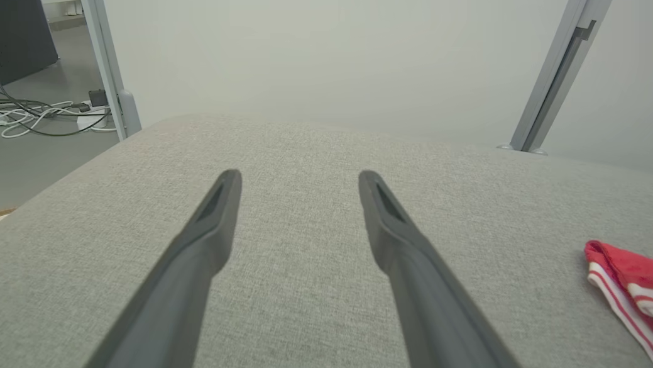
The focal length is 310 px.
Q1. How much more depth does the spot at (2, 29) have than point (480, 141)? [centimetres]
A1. approximately 55.8 cm

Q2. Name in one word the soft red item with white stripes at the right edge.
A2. Cloth

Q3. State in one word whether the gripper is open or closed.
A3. Open

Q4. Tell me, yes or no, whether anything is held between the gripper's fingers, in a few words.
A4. No, nothing is held.

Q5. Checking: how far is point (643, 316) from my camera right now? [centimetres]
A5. approximately 20.2 cm

